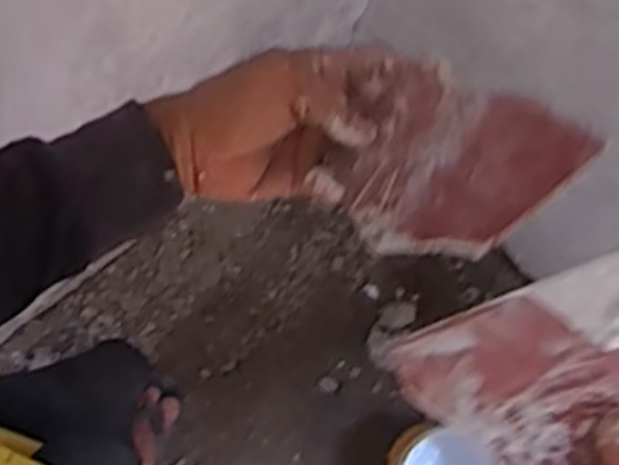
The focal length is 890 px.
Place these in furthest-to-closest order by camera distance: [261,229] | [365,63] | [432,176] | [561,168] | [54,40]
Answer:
[261,229] > [54,40] > [365,63] > [432,176] > [561,168]

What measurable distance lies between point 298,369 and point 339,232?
0.784 feet

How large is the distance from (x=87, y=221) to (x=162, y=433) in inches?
39.03

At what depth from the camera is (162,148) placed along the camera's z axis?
48.1cm

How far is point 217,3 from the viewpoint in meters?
0.90

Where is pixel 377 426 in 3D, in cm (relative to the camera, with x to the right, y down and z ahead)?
(10.8, 31.0, 143.7)

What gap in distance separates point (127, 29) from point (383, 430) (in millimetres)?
854

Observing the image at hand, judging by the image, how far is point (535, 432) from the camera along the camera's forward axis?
1.594 ft

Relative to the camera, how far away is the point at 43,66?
2.449ft

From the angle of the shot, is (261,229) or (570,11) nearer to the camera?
(570,11)

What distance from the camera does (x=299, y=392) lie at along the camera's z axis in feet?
4.74

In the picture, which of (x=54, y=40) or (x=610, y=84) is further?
(x=610, y=84)

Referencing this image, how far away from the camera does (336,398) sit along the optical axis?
4.727ft

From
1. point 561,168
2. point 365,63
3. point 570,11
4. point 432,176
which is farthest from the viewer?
point 570,11

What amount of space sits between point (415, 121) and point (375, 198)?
0.167 feet

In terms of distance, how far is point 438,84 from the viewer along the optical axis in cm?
49.9

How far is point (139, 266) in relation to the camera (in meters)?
1.46

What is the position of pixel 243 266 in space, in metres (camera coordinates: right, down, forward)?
(-0.111, 0.056, 1.494)

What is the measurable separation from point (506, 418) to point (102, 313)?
3.479ft

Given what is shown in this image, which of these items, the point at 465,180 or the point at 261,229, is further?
the point at 261,229

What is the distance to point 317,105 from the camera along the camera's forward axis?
48.9 centimetres

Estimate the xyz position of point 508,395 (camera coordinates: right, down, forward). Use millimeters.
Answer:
(106, 86, 478)

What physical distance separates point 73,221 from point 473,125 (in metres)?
0.22
